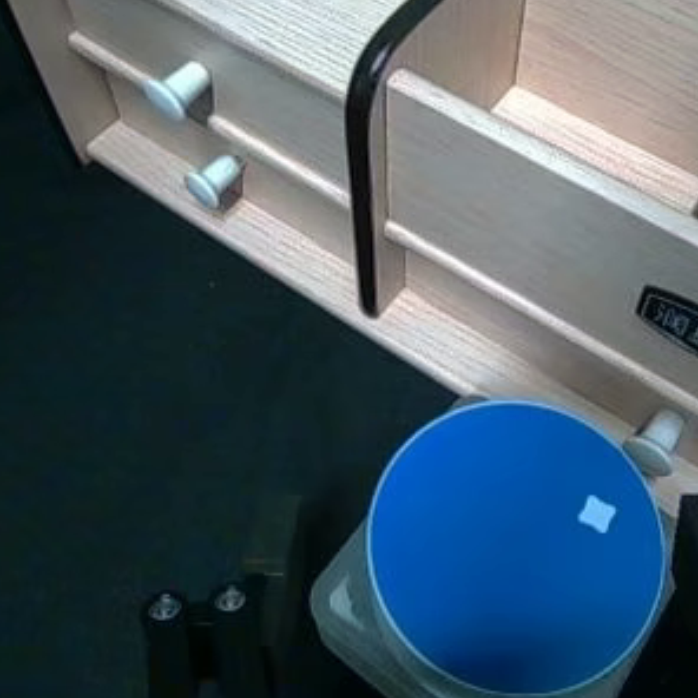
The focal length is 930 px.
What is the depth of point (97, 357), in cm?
24.4
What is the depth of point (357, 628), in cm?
17.7
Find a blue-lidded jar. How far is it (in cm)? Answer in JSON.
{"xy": [519, 527], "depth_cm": 16.7}
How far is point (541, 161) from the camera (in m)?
0.174
